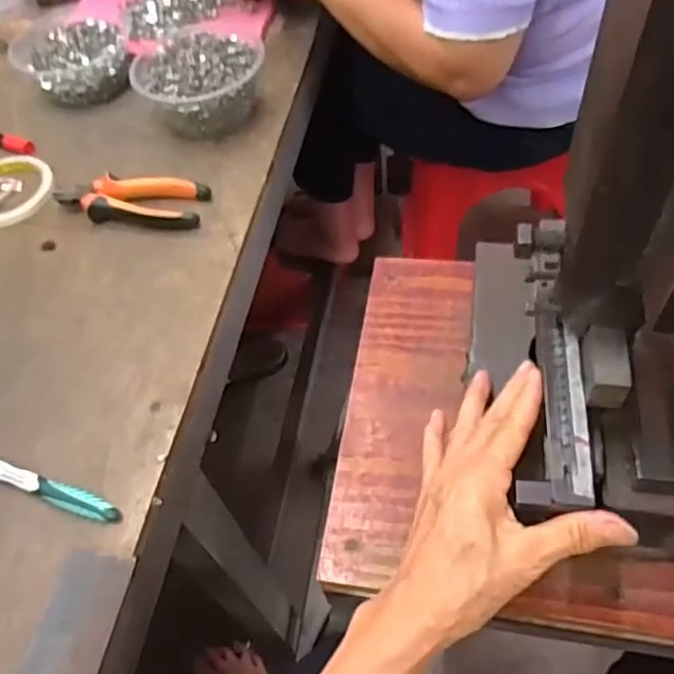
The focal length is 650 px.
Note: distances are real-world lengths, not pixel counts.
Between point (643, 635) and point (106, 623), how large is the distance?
34.0 centimetres

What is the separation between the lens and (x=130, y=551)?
0.44 m

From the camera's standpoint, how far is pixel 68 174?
0.66 m

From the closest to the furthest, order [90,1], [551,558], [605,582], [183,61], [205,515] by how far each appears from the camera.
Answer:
[551,558], [605,582], [205,515], [183,61], [90,1]

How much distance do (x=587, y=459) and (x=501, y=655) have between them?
0.82 meters

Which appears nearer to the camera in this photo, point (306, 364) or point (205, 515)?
point (205, 515)

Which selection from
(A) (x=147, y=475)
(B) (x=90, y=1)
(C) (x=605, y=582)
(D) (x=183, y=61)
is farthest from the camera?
(B) (x=90, y=1)

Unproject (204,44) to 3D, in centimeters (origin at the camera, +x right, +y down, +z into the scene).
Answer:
(-13.6, -30.0, 66.4)

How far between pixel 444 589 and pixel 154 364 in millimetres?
300

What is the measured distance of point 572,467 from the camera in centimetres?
34.6

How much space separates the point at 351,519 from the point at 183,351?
0.19m

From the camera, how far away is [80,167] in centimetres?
66.3

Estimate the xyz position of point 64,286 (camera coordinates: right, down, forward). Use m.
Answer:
(-0.245, -0.045, 0.584)

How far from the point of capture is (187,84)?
0.65m

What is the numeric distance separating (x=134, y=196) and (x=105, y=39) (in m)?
0.24

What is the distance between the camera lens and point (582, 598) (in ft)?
1.39

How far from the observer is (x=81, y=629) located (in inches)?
15.98

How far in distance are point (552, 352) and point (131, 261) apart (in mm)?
387

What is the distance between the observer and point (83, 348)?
1.778 feet

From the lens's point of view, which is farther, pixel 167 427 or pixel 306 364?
pixel 306 364

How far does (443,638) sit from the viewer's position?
323 mm

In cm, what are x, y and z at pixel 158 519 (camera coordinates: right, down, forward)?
(-12.8, 13.1, 46.6)

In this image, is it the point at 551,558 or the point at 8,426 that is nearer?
the point at 551,558
